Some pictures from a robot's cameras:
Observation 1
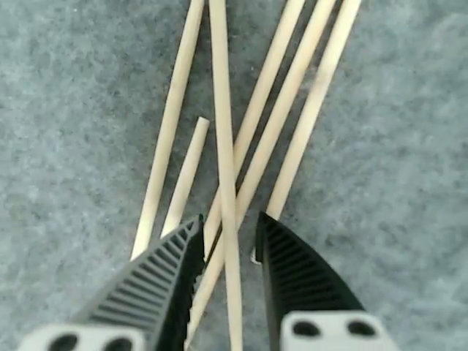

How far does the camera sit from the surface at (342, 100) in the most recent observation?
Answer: 12.4 cm.
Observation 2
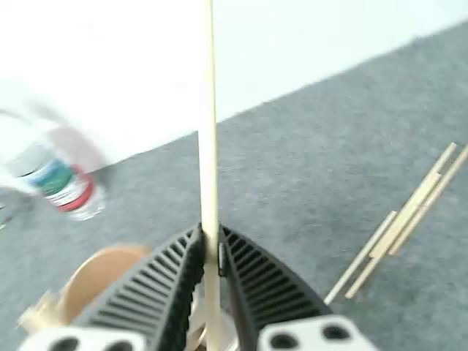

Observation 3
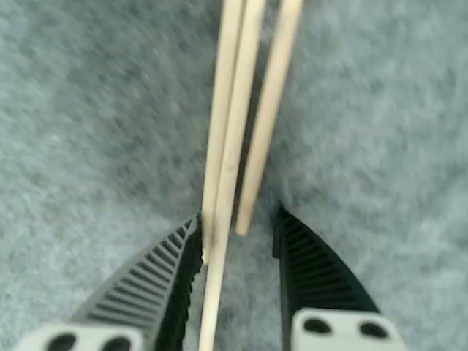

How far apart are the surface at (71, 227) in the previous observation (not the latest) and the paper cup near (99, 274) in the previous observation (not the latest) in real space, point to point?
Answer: 28.7 cm.
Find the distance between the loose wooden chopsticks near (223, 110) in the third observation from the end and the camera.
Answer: 12.4 cm.
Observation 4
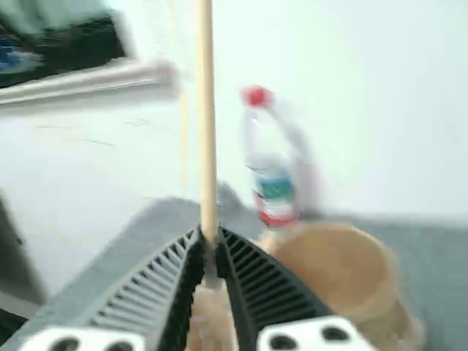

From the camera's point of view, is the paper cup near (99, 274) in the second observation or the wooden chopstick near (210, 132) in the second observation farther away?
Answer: The paper cup.
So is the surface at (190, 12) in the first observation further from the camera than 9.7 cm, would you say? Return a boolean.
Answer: True
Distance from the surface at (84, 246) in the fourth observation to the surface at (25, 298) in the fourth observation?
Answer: 56.4 cm.
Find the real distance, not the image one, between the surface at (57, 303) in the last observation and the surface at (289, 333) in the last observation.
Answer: 50.2 cm.
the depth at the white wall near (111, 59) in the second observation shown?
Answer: 41.3 cm.
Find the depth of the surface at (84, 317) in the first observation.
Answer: 7.7 cm.
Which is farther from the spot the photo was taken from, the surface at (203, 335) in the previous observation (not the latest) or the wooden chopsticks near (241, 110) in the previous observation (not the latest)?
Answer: The surface at (203, 335) in the previous observation (not the latest).
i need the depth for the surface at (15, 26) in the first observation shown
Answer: 12.9 cm.
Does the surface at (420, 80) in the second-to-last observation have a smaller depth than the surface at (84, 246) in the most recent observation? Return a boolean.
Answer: True
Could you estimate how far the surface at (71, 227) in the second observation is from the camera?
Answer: 48.9 cm.
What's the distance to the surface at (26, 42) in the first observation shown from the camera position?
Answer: 12.9 cm.
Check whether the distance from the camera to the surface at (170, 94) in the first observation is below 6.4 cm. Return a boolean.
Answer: False
